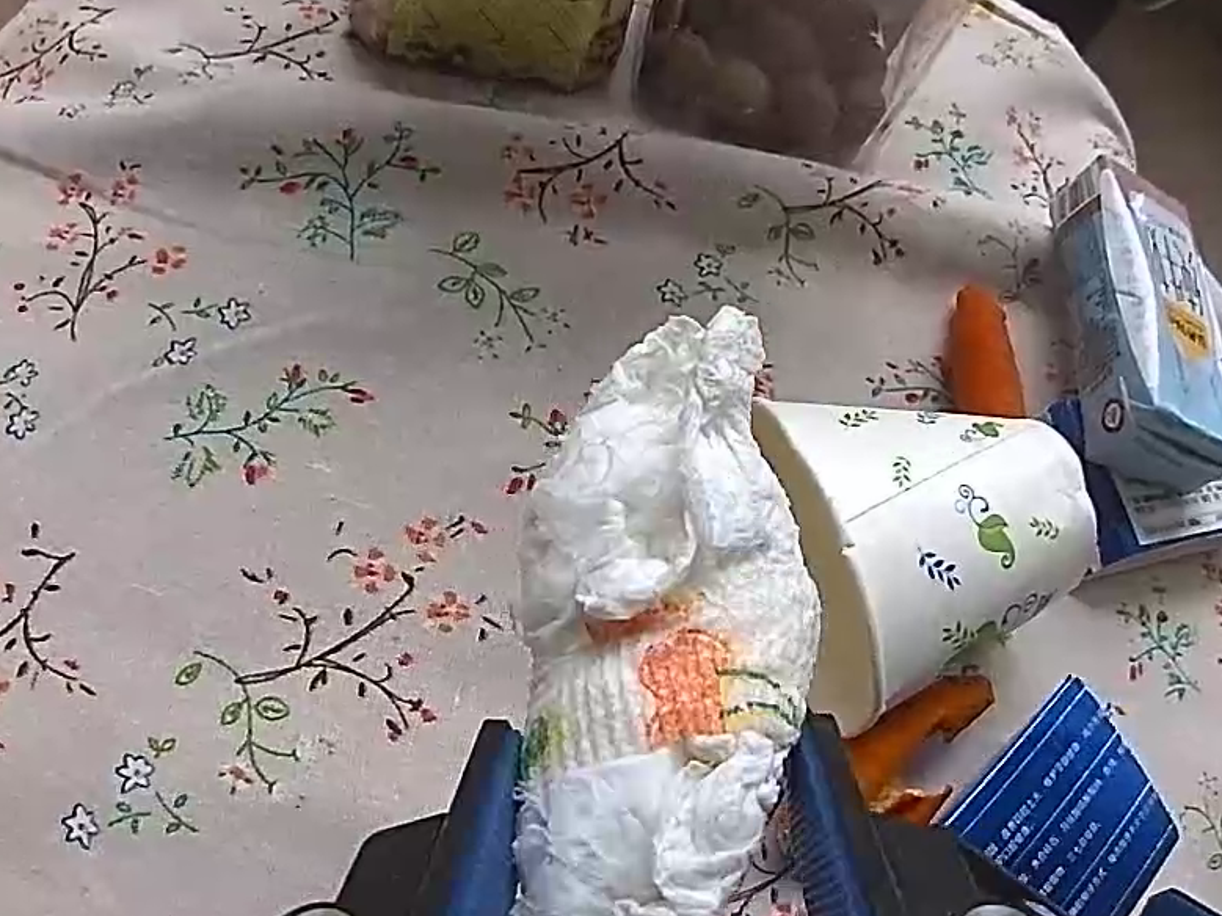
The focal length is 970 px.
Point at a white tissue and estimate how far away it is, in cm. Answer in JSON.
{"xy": [664, 582], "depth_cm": 12.0}
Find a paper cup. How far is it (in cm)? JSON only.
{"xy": [943, 526], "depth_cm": 21.8}
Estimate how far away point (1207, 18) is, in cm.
115.2
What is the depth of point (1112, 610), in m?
0.29
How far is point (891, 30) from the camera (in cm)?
28.2
